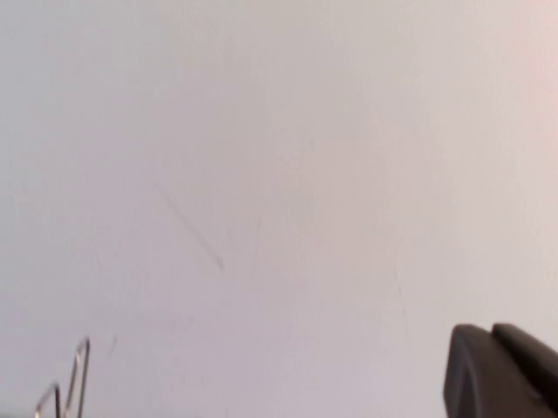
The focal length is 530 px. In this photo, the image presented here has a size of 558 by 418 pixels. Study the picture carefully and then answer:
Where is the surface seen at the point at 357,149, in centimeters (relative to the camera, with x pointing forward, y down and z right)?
(57.9, -7.8, 8.8)

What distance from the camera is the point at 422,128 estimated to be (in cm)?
57.9

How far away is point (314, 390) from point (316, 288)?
0.121m

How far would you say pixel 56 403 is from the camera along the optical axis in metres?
0.598

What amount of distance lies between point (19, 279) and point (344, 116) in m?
0.402

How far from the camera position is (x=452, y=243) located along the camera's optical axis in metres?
0.598

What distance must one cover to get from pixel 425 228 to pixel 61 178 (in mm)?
404

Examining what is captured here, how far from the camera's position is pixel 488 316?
611 mm

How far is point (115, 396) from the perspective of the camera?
607mm

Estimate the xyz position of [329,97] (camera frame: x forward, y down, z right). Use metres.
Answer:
(0.569, -0.133, 0.055)

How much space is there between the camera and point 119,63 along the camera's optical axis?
1.830ft

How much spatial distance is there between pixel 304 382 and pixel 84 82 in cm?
41.1

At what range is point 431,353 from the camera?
2.013 feet

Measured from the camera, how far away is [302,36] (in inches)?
22.00

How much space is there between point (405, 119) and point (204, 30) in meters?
0.234

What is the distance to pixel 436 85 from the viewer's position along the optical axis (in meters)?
0.573

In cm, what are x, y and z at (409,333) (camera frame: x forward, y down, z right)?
(61.0, 12.9, 15.1)

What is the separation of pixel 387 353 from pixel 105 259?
33.6 cm
